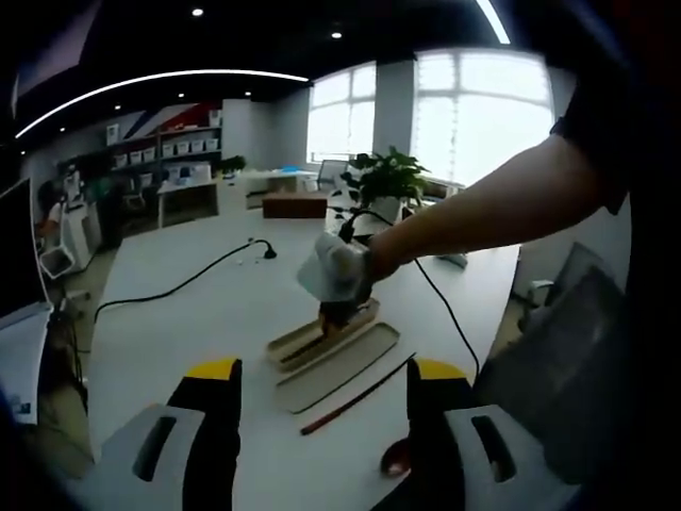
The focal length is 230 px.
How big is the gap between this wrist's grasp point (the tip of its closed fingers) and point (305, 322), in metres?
0.30

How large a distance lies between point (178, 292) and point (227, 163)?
3.20 meters

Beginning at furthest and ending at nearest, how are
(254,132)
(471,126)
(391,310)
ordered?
(254,132) → (471,126) → (391,310)

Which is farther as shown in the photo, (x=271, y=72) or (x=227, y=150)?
(x=227, y=150)

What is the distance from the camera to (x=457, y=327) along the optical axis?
403 millimetres

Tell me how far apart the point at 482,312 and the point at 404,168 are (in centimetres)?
75.0

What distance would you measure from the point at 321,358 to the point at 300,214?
795 millimetres

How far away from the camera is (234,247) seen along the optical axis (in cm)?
71.0

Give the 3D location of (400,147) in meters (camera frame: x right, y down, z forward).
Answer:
(0.942, -1.476, 2.661)

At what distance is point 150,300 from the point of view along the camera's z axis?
408 mm

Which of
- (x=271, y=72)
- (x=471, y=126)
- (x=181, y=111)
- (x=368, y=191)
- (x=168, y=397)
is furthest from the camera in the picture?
(x=181, y=111)

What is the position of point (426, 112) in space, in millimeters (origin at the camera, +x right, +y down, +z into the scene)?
(1224, -1855, 2247)

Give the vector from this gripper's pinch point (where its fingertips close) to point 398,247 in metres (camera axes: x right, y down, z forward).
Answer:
(0.086, -0.063, 0.144)

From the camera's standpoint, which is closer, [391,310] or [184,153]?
[391,310]

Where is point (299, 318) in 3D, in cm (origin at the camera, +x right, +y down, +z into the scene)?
(-6.0, 11.9, 42.4)

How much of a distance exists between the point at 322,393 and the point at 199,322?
27.8cm

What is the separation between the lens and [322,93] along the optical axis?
3656mm

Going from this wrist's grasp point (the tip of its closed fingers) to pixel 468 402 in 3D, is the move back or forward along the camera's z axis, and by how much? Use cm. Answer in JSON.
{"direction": "back", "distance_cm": 6.3}

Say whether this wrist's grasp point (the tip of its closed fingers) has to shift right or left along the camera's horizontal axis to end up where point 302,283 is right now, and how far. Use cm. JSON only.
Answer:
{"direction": "left", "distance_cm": 3.0}

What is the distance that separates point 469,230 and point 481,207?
1.17 inches

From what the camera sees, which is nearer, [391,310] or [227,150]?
[391,310]

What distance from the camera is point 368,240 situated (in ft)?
0.96

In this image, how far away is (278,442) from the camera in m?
0.20

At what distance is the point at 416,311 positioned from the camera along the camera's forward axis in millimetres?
457

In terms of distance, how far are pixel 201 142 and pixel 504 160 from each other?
5776 mm

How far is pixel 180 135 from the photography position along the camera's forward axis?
3889 millimetres

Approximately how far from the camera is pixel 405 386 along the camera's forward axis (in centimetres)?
28.6
